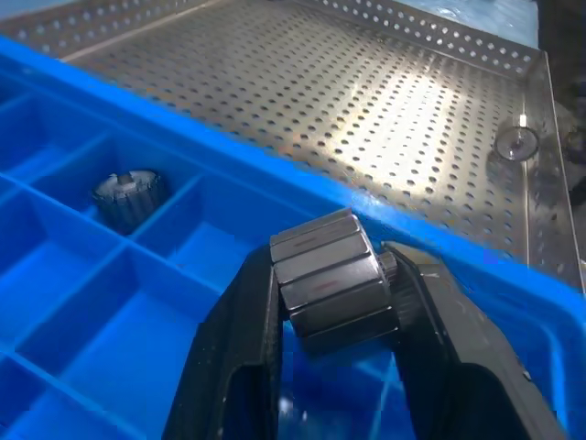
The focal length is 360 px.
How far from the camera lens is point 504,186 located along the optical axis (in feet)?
0.960

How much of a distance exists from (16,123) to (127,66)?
15.4 centimetres

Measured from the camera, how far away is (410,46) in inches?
18.73

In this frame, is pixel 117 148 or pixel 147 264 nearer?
pixel 147 264

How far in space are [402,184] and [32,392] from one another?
24.0 centimetres

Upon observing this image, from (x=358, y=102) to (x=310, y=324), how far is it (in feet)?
0.995

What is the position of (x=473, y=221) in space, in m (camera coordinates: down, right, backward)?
(-0.001, 0.129, -0.256)

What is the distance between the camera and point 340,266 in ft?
0.259

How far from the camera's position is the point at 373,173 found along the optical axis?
27.0 centimetres

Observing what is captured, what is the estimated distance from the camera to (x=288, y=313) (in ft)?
0.254

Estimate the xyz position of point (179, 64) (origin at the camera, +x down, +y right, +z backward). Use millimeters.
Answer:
(-148, -107, -335)

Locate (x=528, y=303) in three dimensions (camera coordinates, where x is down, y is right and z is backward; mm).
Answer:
(31, 90, -136)

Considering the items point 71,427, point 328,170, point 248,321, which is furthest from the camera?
point 328,170

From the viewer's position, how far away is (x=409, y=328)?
0.072 meters

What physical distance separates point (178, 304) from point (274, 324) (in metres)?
0.102

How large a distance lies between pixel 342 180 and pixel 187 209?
12.4cm

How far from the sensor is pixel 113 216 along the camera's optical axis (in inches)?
6.80

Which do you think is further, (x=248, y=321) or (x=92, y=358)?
(x=92, y=358)

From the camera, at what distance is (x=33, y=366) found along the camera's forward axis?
0.359ft

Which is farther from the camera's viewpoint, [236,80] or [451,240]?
[236,80]

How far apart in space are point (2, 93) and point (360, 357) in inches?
9.37

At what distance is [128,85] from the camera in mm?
299

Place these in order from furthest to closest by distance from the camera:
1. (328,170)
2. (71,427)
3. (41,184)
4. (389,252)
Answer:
(328,170) > (41,184) > (71,427) > (389,252)
